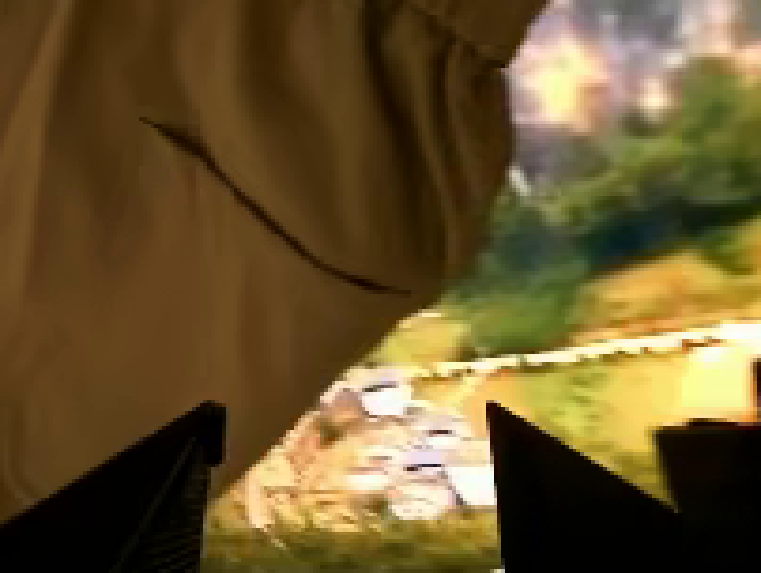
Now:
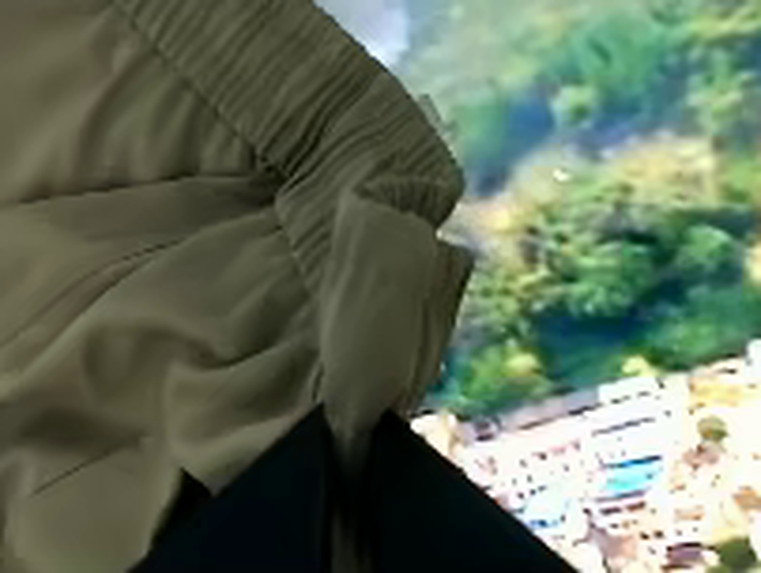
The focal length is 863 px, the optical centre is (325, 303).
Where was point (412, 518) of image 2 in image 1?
on the gripper
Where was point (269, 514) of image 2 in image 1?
on the gripper
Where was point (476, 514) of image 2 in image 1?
on the gripper
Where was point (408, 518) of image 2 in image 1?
on the gripper
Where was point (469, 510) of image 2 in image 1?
on the gripper
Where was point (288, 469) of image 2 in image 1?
on the gripper
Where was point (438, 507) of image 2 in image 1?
on the gripper
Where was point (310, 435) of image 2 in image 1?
on the gripper
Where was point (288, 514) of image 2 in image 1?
on the gripper
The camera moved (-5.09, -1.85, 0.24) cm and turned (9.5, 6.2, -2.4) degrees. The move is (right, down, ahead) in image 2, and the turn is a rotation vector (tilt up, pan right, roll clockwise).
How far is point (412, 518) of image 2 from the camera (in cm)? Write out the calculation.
Same point in image 1: it moves with the camera, so can't triangulate
Depth ~ 11.7 cm
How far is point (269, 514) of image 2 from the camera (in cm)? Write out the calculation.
Same point in image 1: it moves with the camera, so can't triangulate
Depth ~ 11.6 cm
